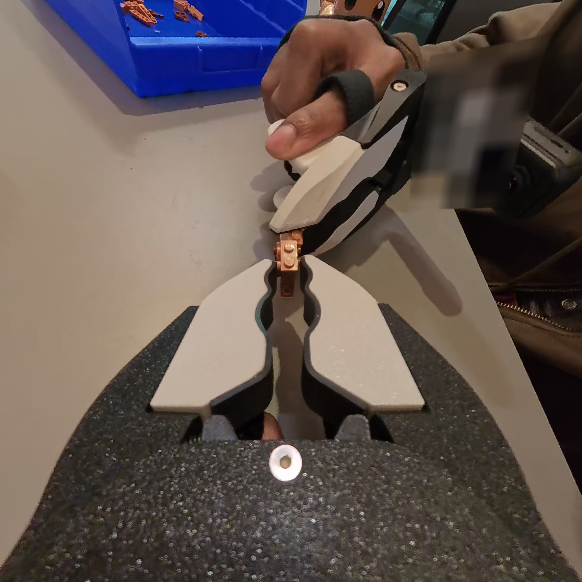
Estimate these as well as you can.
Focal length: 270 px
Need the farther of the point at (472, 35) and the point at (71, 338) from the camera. point at (472, 35)
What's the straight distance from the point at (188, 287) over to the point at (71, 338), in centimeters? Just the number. 6.5
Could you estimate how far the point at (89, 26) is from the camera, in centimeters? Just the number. 24.1
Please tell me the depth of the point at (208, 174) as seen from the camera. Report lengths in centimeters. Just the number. 23.2
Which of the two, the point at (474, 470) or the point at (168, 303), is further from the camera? point at (168, 303)
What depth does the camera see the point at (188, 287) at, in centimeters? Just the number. 17.5
